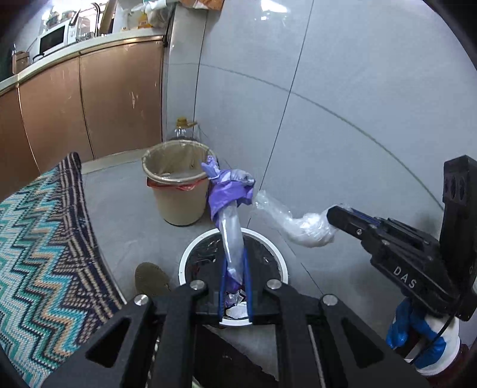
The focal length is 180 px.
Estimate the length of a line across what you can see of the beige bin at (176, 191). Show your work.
True size ≈ 36.3 cm
Opposite edges: (171, 225), (177, 139)
Size in pixels = √((177 - 171)² + (225 - 139)²) = 86 px
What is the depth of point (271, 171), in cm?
41.6
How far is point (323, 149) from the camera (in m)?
0.273
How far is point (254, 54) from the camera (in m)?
0.342
